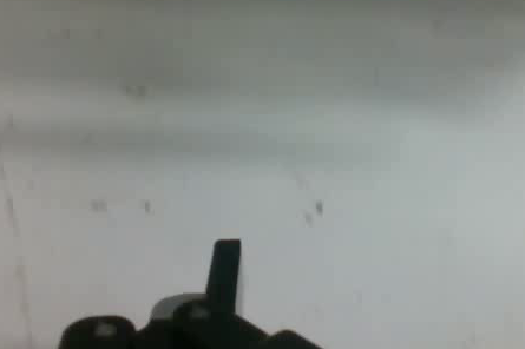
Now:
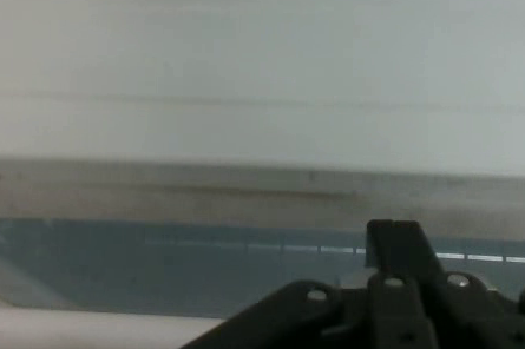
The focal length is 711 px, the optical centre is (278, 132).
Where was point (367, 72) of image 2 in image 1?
out of view
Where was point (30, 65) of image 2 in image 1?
out of view
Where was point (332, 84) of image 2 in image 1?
out of view
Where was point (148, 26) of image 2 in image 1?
out of view
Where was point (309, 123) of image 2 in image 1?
out of view
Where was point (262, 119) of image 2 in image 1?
out of view
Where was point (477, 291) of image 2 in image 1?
on the gripper
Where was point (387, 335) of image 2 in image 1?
on the gripper
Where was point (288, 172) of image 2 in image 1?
out of view
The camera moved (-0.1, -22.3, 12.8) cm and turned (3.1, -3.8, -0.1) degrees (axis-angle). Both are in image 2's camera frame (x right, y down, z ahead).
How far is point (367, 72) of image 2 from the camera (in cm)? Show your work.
Same point in image 1: out of view, so can't triangulate
Depth by eye ≈ 21.3 cm
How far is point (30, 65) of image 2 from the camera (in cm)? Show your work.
Same point in image 1: out of view, so can't triangulate
Depth by eye ≈ 22.2 cm
